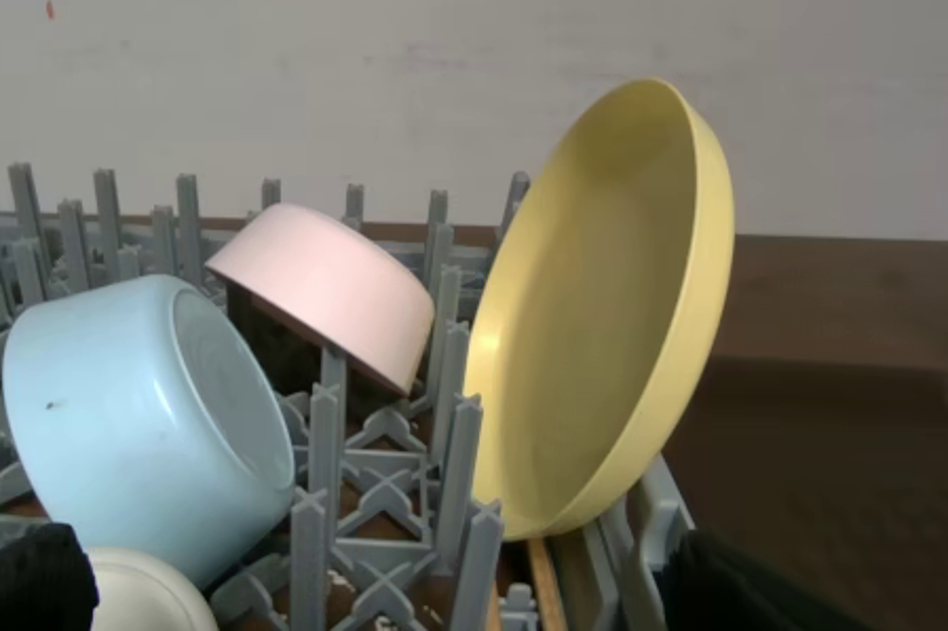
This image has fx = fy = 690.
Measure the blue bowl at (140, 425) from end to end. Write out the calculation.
Real span ≈ 10.3 cm
Endpoints: (87, 293), (214, 576)
Span in pixels = √((214 − 87)² + (576 − 293)²) = 310 px
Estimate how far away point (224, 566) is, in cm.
23.5
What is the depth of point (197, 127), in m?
0.571
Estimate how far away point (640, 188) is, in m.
0.272
